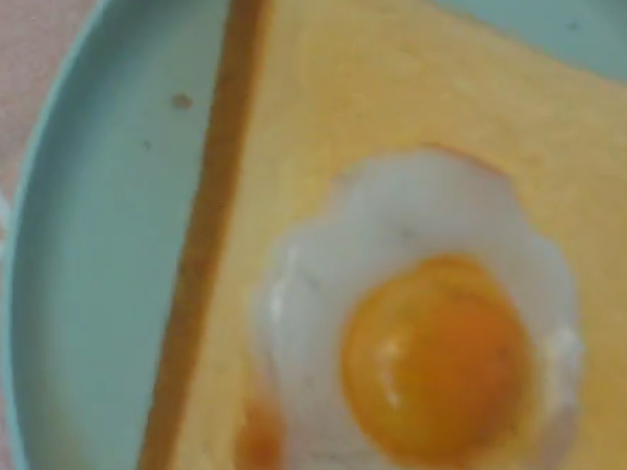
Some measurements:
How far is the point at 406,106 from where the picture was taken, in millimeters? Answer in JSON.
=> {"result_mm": 227}
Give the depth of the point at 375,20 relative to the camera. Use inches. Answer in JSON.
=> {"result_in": 9}
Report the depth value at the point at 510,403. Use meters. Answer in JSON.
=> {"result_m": 0.23}
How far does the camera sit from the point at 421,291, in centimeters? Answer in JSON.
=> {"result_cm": 22}
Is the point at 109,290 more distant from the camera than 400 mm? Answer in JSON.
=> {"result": false}
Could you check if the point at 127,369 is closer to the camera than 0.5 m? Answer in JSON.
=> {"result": true}
